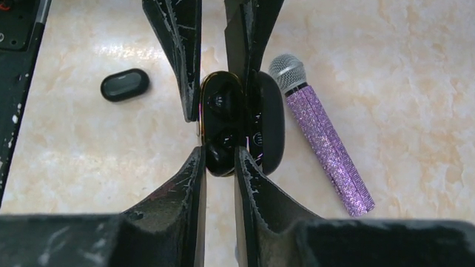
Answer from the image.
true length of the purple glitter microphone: 235 mm
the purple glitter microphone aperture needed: 38 mm
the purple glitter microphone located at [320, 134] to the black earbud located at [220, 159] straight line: 301 mm
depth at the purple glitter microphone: 425 mm
